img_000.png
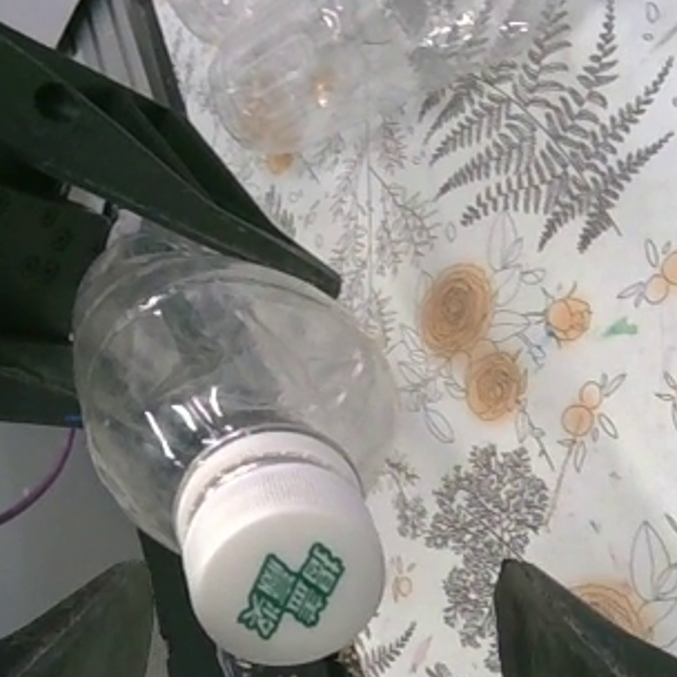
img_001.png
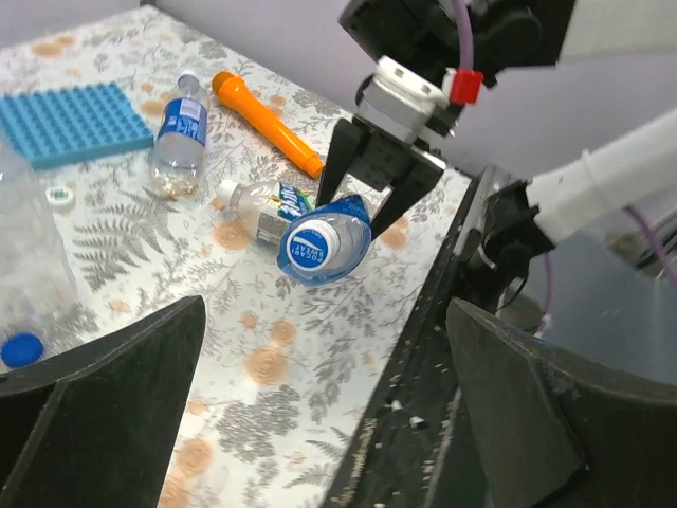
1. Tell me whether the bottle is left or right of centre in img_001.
left
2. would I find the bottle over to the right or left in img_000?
left
